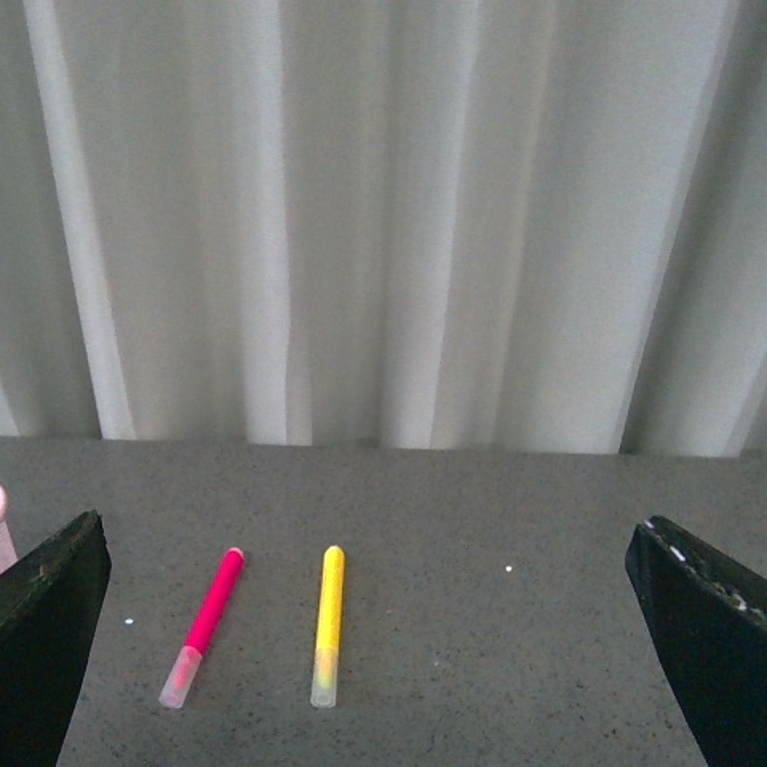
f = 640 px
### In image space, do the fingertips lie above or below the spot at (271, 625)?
Above

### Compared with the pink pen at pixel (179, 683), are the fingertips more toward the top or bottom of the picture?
Top

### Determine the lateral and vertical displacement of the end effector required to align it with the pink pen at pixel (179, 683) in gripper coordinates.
Left 89 millimetres, down 292 millimetres

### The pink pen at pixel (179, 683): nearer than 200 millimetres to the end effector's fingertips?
No

